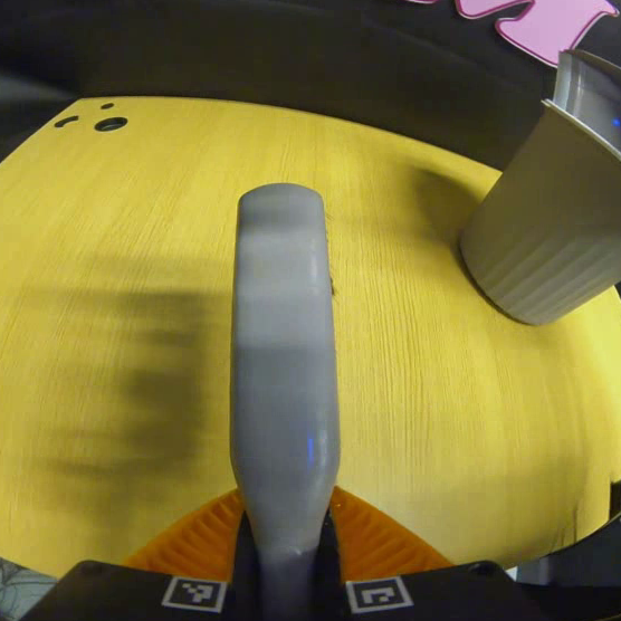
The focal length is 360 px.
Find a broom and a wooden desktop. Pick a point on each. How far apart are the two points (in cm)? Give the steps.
Broom: at (282, 345), depth ≈ 10.3 cm
Wooden desktop: at (77, 290), depth ≈ 28.1 cm
Difference across the image ≈ 19.4 cm
Depth difference = 28.1 − 10.3 = 17.8 cm
Total distance = √(difference across the image² + depth difference²) = √(19.4² + 17.8²) = 26.3 cm
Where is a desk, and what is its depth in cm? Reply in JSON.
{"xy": [44, 256], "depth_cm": 29.0}
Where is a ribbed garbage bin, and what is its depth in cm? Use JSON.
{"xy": [563, 239], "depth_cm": 25.8}
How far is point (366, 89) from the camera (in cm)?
44.5
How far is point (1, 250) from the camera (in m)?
0.28
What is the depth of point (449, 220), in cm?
43.6
